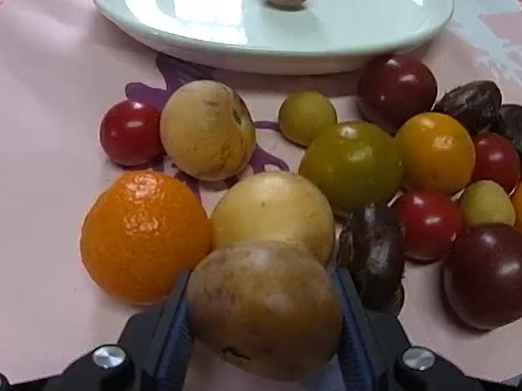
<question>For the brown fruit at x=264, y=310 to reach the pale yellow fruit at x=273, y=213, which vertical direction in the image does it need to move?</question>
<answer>Up</answer>
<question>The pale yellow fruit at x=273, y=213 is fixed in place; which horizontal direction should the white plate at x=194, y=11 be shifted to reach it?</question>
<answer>Right</answer>
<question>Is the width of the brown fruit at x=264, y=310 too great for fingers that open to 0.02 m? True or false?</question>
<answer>True</answer>
